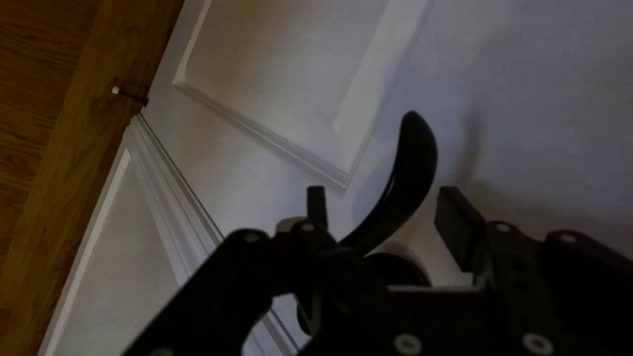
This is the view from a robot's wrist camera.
> In this picture, how far from the camera is the doorstop @ (129, 95)?
89.3 centimeters
> Which one's nearer, the spot at (442, 96) or the spot at (32, 276)?
the spot at (442, 96)
> How long would a straight line from the spot at (283, 110) to the doorstop @ (129, 95) be?
68.9 centimeters
> Check which of the spot at (94, 68) and the spot at (283, 110) is farther from the camera.
the spot at (94, 68)
> How much is the distance from the spot at (32, 276) to the spot at (150, 90)?
56.2 centimeters
> Is the spot at (102, 97) less than 49 centimeters from the camera?
no
> What depth would a depth sensor at the camera report for the spot at (150, 90)?
90.8 centimeters
> is the spot at (520, 188) closer than 10 centimeters to the camera
no
